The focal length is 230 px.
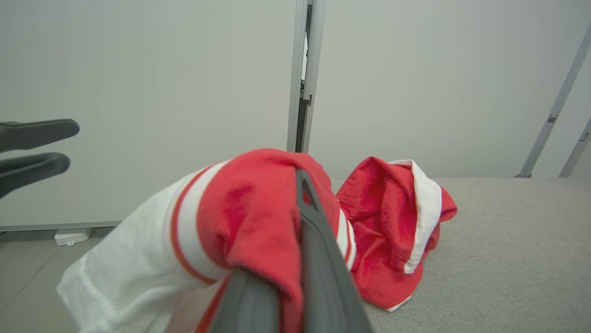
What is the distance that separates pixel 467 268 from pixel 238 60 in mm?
643

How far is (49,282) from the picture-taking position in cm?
59.0

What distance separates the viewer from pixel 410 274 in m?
0.248

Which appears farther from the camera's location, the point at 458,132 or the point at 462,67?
the point at 458,132

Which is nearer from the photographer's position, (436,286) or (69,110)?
(436,286)

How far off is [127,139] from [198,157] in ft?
0.643

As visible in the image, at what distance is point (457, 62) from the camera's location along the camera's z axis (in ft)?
2.308

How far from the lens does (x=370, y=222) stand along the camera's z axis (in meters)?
0.297

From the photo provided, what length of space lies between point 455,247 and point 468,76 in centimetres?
67.9

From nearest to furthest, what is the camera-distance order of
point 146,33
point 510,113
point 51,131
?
1. point 51,131
2. point 146,33
3. point 510,113

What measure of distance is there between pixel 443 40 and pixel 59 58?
3.401 ft

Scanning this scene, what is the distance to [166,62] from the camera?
0.570m

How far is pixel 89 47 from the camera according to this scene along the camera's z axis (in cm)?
52.0

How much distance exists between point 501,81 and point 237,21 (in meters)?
0.896

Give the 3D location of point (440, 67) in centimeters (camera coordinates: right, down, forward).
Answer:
(46.9, -31.0, 70.3)

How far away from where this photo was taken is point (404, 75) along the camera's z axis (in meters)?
0.698

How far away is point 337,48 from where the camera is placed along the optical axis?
0.635 metres

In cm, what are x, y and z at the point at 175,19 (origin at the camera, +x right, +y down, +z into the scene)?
(-28.6, -35.2, 53.5)

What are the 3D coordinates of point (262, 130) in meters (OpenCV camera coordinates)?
(-0.097, -0.107, 0.703)

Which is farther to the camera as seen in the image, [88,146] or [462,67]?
[462,67]

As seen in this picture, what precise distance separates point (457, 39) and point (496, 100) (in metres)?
0.305

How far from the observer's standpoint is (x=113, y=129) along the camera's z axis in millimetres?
612

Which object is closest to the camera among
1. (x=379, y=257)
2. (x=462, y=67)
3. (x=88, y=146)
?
(x=379, y=257)
